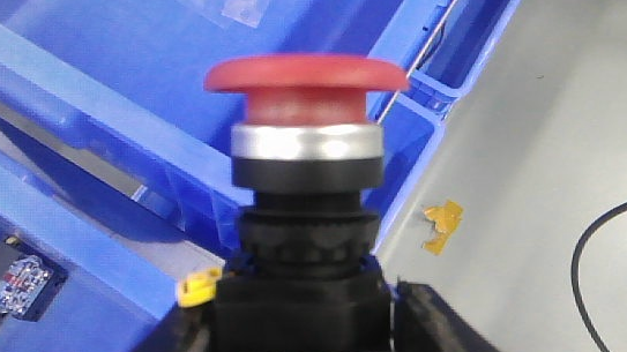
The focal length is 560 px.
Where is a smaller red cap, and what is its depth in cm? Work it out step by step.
Location: (295, 88)
Opposite edges: (207, 90), (403, 90)
Apparent size = 403 − 207 = 196 px
Actual size ≈ 3.7 cm
Depth = focal length × actual size / apparent size = 560 × 3.7 / 196 = 10.6 cm
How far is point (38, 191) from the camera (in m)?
0.22
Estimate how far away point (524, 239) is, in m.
1.16
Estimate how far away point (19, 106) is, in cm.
26.1
